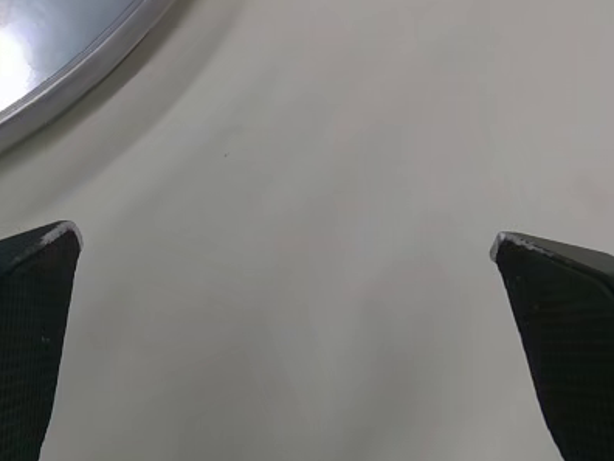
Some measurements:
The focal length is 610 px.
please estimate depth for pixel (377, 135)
Roughly 17 cm.
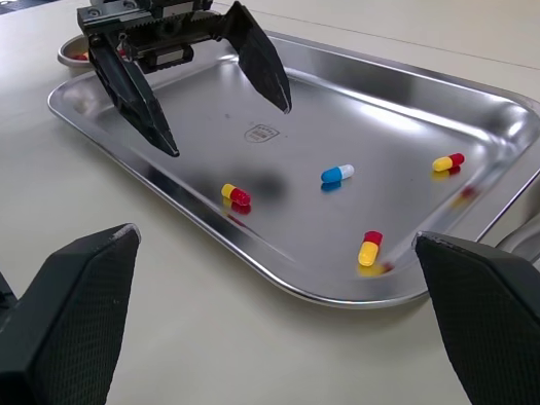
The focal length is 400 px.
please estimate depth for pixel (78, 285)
Roughly 7 cm.
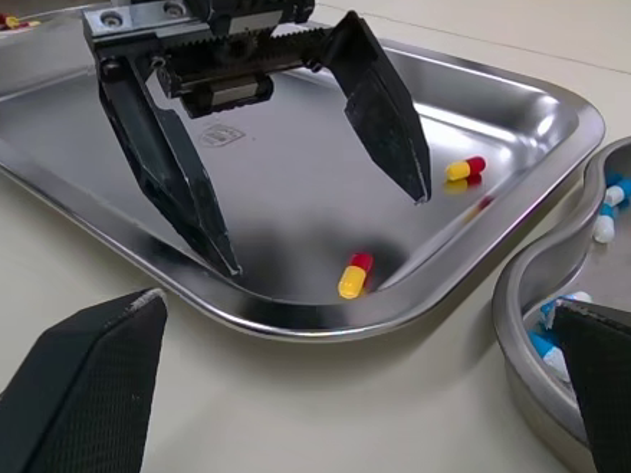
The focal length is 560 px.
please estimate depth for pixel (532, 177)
Roughly 20 cm.
